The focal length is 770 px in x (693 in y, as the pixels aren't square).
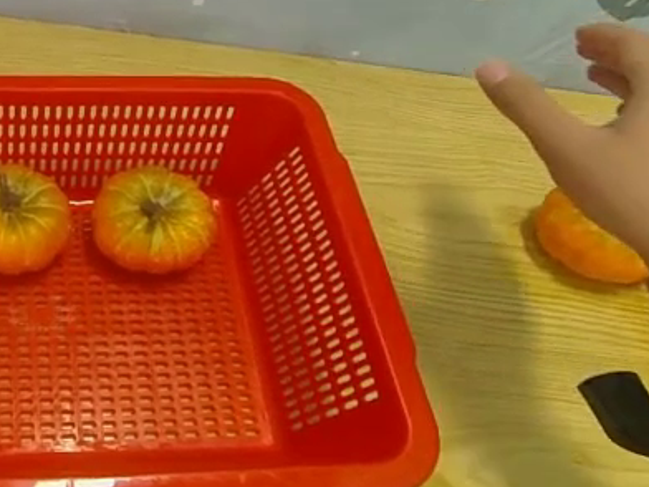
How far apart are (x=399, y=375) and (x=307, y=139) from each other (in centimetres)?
15.5

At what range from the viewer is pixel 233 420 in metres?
0.489

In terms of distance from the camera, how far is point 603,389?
0.459 metres

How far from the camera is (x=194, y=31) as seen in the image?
2.081ft

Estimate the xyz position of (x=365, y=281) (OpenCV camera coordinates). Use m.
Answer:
(0.019, 0.021, 0.444)

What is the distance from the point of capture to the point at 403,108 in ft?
2.199

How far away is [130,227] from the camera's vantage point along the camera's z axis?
0.470 meters

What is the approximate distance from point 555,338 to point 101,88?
349 mm

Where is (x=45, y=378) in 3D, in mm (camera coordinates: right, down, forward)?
(-159, 93, 454)

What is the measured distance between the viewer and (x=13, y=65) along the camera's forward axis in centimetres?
57.4

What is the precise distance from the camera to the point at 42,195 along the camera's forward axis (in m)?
0.460

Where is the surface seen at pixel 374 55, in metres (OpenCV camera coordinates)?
(0.043, -0.173, 0.684)

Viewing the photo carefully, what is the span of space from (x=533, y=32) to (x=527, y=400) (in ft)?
1.012

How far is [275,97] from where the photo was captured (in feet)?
1.578

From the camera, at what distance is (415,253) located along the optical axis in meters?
0.602
